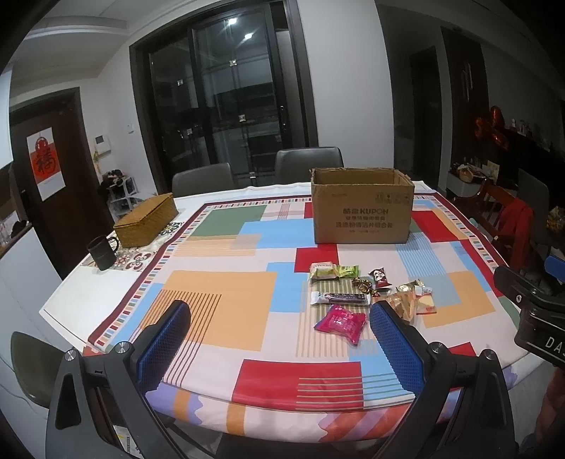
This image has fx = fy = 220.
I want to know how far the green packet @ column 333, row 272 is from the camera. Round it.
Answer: Approximately 40 cm
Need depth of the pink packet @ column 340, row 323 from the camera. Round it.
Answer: Approximately 30 cm
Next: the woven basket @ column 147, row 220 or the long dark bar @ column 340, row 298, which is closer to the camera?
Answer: The long dark bar
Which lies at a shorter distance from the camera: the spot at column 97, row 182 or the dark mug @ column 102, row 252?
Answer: The dark mug @ column 102, row 252
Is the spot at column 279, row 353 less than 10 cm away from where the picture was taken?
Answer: No
